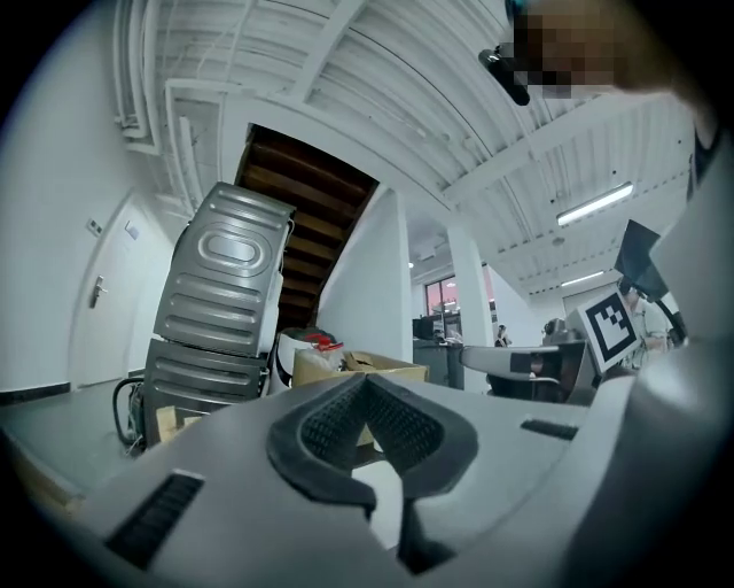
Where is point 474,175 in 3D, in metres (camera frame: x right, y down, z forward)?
(1.088, -1.189, 1.391)

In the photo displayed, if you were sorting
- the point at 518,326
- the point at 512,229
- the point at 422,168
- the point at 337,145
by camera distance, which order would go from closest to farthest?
the point at 337,145 → the point at 422,168 → the point at 512,229 → the point at 518,326

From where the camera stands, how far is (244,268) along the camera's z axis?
27.42 inches

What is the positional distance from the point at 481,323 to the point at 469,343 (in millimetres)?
224

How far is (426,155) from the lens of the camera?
1.346 m

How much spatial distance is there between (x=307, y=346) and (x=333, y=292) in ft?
3.352

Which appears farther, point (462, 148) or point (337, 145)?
point (462, 148)

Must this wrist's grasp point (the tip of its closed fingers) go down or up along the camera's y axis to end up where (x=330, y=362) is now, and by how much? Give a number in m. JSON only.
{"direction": "down", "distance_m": 0.284}

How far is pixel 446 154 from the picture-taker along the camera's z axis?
4.289ft

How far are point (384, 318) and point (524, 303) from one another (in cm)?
609.8

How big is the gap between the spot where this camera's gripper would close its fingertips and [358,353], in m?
1.120

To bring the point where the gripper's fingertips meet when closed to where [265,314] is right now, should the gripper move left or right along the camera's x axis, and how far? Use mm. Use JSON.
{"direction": "left", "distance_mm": 474}

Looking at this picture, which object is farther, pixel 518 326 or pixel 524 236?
pixel 518 326

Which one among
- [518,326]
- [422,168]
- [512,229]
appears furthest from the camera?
[518,326]

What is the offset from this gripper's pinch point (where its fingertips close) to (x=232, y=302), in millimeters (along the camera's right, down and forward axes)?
(-592, -8, 528)

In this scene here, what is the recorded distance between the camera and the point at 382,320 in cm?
128.2

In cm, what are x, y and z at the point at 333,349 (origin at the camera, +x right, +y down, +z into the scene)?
(-17.1, 29.2, 83.9)

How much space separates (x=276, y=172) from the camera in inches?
51.14

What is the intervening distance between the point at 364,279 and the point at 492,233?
2251mm

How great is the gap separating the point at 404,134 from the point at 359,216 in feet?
2.923

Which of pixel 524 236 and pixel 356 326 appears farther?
pixel 524 236

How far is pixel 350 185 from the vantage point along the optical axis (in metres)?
1.497

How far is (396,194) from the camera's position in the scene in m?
1.506

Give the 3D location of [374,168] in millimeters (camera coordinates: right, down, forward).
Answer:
(63, -1050, 1281)

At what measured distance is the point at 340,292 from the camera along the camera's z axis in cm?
211.2

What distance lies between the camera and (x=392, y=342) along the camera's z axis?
44.54 inches

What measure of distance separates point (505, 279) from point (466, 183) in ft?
9.460
